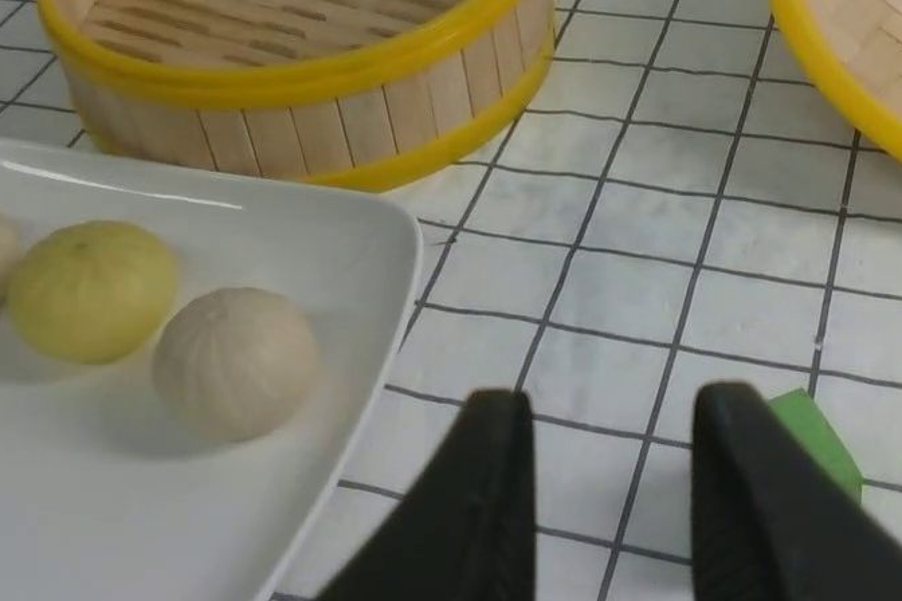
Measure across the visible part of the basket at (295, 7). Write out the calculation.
Actual size ≈ 21.6 cm
Edges: (38, 7), (552, 7)
Size in the image = 552 - 38 = 514 px
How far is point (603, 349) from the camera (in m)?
0.43
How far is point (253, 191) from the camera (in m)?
0.48
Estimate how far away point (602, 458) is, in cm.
39.2
